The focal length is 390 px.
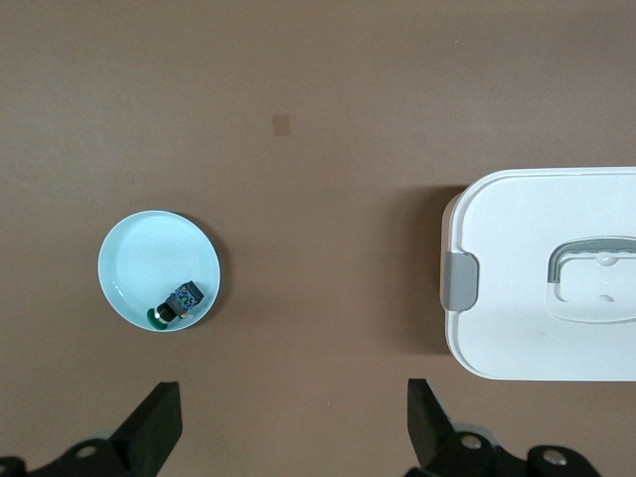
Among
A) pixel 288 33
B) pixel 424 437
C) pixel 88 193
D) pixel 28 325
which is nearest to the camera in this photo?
pixel 424 437

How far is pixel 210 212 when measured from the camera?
0.571 metres

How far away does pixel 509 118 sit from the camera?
533 mm

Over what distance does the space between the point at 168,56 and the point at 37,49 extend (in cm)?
18.9

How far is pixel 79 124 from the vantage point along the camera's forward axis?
1.832 ft

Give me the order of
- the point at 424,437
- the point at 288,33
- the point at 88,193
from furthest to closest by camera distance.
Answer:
the point at 88,193 > the point at 288,33 > the point at 424,437

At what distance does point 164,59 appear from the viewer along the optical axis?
1.770 ft

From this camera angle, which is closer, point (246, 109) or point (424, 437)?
point (424, 437)

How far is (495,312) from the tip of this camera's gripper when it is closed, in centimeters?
32.6

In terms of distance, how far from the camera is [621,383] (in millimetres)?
583

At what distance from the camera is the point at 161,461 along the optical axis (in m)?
0.133

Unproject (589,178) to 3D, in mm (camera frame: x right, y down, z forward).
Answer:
(279, -67, 396)

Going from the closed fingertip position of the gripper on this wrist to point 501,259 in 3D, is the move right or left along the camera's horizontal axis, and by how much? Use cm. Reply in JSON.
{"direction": "right", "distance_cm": 20.4}

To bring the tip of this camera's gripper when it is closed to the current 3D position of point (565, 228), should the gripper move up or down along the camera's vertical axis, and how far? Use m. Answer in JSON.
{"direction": "up", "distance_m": 0.078}

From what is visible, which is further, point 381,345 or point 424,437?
point 381,345

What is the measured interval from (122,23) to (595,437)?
0.940 meters

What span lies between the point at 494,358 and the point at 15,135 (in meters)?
0.720

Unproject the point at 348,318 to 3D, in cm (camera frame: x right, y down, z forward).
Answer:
(4.1, 11.5, 58.8)

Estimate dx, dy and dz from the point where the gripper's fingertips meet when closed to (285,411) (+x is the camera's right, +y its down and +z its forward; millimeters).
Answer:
(-47, 209, 452)

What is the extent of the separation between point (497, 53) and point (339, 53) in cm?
21.5

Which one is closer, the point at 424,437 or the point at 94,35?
the point at 424,437

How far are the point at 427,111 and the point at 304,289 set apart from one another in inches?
12.26

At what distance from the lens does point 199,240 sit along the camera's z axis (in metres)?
0.574

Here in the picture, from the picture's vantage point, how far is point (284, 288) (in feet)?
1.917

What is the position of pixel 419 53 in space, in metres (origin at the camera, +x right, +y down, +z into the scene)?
(0.135, -0.260, 0.525)

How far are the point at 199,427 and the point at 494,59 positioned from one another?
2.341 ft

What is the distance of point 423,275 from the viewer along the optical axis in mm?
573
